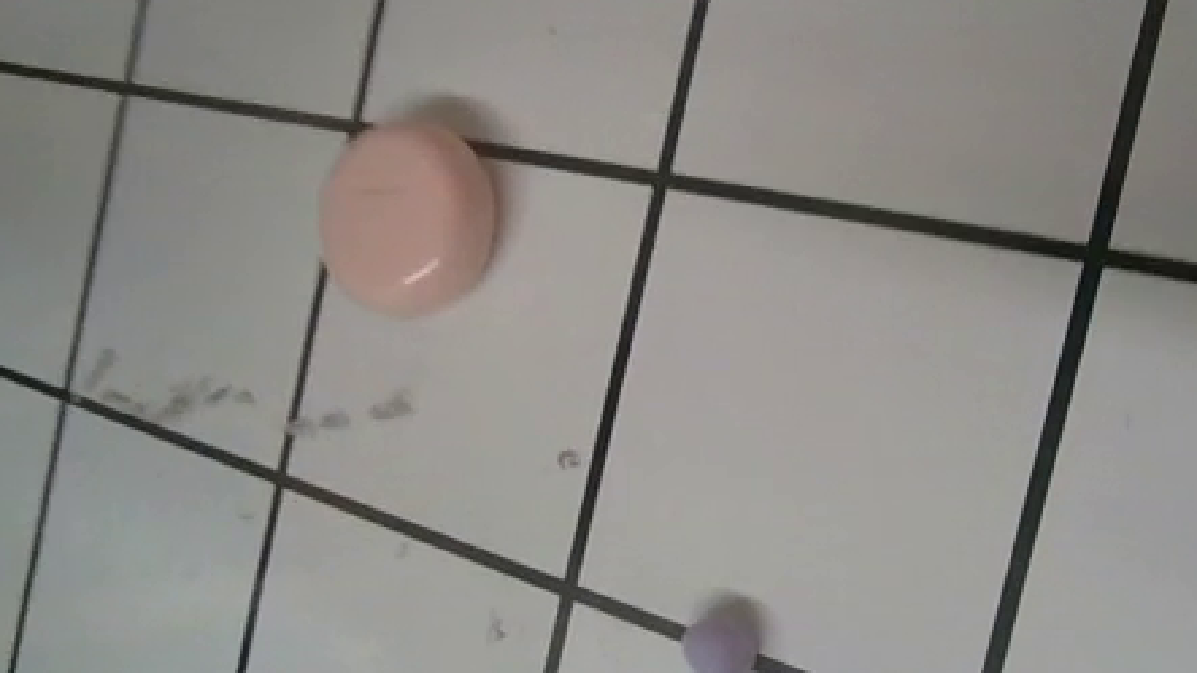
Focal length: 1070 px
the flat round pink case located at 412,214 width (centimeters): 4.8
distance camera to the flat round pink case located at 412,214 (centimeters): 26.0
